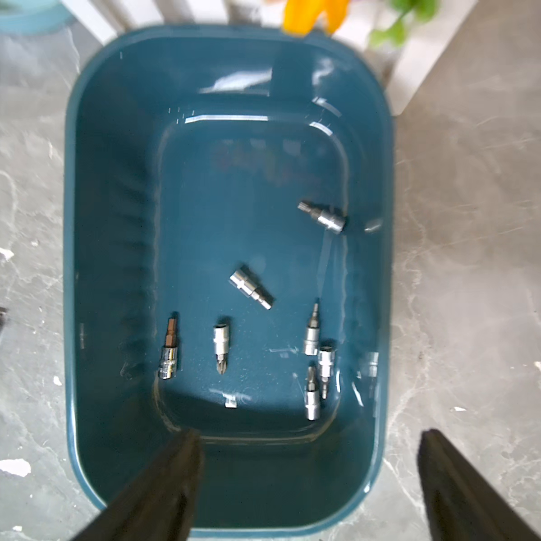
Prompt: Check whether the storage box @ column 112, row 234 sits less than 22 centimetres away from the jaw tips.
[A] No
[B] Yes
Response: [B]

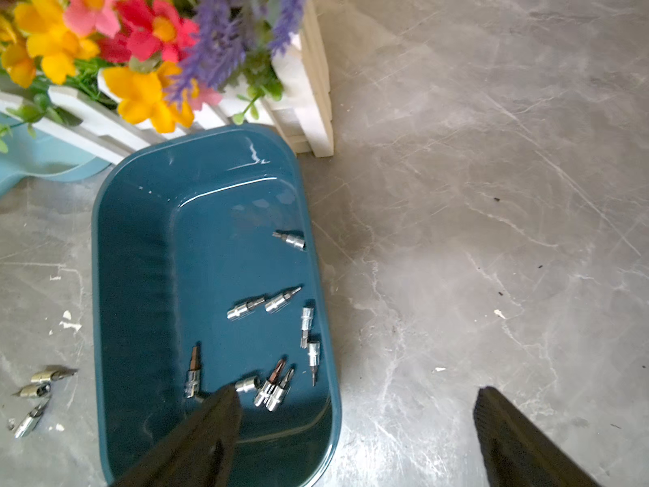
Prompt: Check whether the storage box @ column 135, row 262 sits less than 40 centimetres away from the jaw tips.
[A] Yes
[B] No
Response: [A]

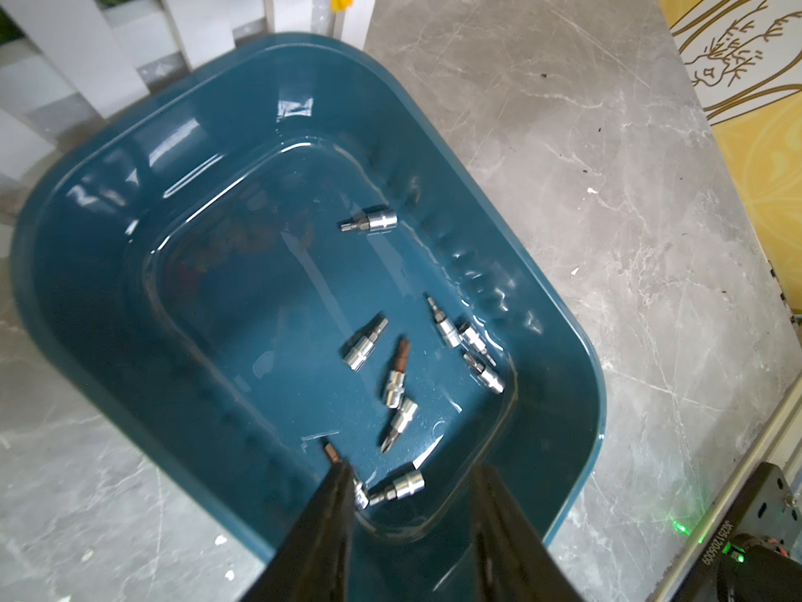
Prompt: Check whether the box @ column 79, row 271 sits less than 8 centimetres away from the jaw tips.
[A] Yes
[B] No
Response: [B]

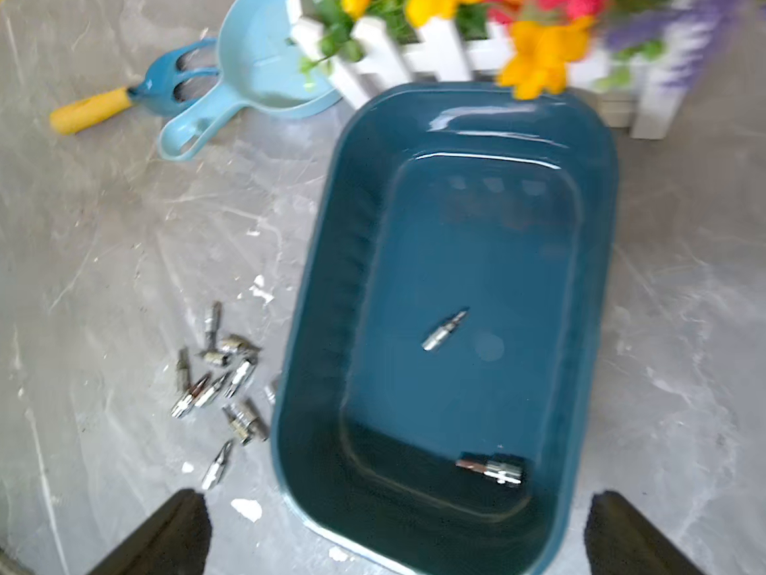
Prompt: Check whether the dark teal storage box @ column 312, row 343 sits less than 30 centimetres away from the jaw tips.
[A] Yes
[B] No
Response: [A]

